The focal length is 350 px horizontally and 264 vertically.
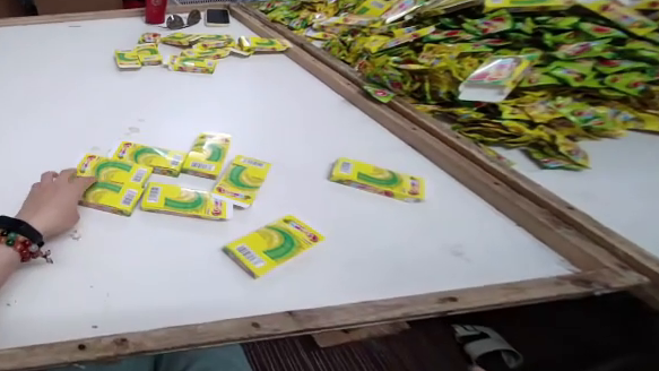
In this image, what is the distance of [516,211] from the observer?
27.56 inches

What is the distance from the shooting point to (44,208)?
1.059ft

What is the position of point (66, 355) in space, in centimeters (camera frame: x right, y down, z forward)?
(-21.8, 22.0, 28.7)

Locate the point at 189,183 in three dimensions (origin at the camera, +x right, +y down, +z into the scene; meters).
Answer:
(-0.176, 0.002, 0.512)

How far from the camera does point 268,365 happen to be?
1025 mm

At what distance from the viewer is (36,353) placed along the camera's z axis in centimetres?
27.2

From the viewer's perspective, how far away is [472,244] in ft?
2.09

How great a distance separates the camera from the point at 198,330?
356 millimetres

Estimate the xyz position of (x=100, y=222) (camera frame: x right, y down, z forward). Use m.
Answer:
(-0.265, 0.076, 0.412)

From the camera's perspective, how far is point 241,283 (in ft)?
1.46

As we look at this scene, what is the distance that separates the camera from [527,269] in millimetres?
643

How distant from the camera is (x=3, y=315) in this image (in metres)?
0.29
